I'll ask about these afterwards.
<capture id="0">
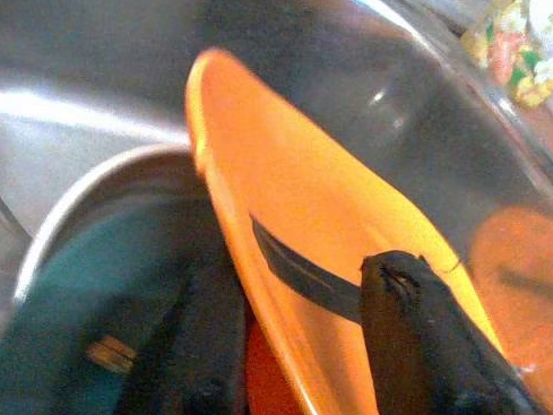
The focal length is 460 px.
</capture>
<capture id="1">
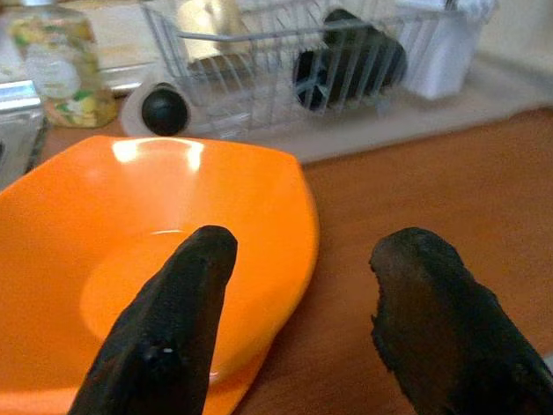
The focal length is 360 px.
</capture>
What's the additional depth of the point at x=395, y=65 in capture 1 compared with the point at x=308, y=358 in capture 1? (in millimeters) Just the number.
208
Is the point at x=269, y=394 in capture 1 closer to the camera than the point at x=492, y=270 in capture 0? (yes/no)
yes
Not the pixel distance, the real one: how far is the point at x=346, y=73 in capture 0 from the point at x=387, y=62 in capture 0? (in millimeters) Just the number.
28
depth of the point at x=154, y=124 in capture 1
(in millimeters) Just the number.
347
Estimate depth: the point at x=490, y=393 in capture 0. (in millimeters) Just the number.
61
